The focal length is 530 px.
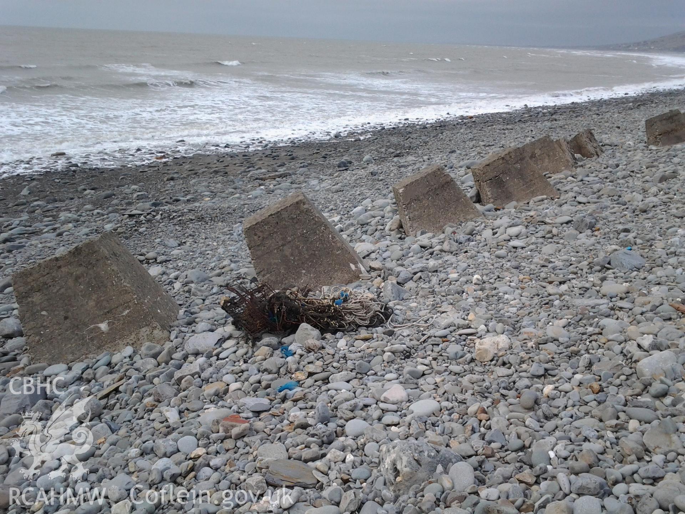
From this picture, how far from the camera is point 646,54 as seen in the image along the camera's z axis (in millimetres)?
64250

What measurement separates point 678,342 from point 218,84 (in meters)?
21.6

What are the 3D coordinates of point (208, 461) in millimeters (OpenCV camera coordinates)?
(-643, 978, 2523)

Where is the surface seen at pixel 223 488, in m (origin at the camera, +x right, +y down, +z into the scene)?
(-0.53, 1.03, 2.34)

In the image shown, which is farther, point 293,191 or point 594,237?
point 293,191

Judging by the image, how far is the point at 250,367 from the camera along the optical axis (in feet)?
11.0

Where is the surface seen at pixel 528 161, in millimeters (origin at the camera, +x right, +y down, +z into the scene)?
(2189, -1123, 6199)

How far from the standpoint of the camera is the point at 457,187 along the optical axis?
5613 millimetres

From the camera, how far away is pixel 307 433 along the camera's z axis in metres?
2.61

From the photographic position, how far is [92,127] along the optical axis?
12828 millimetres

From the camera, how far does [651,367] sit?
8.55 ft

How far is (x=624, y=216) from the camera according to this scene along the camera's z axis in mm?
4910

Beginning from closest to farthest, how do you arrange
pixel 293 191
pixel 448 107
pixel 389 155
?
pixel 293 191 → pixel 389 155 → pixel 448 107

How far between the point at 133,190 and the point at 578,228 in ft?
21.4

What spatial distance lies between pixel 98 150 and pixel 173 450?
32.4 ft

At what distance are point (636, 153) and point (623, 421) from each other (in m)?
6.03

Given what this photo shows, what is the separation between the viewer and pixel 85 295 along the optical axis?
3.71 metres

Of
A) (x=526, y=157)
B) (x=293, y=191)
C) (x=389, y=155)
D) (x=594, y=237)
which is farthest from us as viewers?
(x=389, y=155)

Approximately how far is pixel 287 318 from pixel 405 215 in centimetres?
221

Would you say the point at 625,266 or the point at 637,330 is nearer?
the point at 637,330

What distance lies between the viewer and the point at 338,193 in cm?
767

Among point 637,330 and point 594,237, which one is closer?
point 637,330

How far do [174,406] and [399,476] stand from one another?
1.49 m
